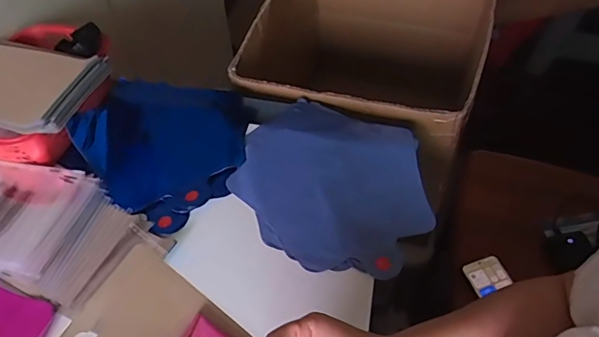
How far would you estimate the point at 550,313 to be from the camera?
401mm

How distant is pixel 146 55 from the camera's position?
1.316 metres

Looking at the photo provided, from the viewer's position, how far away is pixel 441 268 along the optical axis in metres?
0.916

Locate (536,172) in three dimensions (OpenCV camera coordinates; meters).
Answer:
(0.548, 0.010, 1.064)

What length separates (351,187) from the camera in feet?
1.830

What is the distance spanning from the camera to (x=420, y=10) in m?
1.100

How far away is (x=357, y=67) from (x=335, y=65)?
5.8cm

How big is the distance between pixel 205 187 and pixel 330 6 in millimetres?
732

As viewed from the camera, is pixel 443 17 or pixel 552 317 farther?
pixel 443 17

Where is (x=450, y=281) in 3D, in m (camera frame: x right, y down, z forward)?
(0.305, 0.228, 0.926)

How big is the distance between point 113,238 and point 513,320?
1.351 ft

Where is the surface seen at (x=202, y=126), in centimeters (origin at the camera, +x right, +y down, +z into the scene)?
(-13.1, -5.6, 62.2)

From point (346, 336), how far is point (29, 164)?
1.474ft

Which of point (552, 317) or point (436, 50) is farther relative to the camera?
point (436, 50)

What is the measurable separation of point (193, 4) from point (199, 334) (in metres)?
1.239

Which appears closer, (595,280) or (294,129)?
(595,280)

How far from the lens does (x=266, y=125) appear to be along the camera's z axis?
631 millimetres

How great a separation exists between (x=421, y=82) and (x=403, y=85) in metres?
0.048

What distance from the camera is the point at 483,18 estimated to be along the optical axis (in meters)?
1.076

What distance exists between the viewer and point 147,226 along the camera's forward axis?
51.8 cm

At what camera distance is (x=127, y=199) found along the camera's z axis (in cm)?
54.8

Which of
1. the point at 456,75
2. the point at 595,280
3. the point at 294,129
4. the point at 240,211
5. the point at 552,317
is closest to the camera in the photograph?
the point at 595,280

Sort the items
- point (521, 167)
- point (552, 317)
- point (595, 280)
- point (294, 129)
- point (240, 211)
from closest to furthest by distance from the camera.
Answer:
point (595, 280) → point (552, 317) → point (240, 211) → point (294, 129) → point (521, 167)
